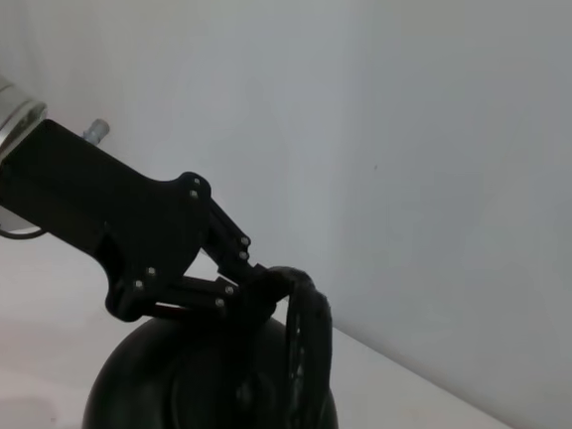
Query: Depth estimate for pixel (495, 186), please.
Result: 38.9cm
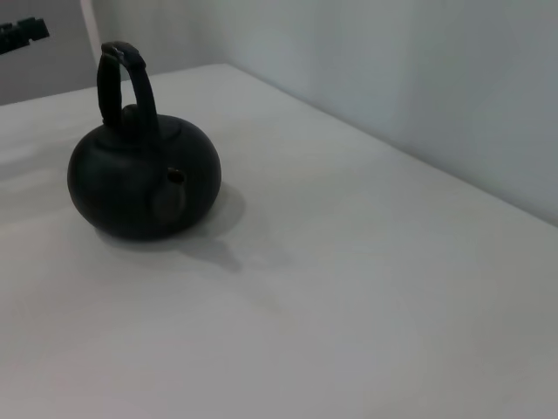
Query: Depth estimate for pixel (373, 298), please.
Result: 37.4cm
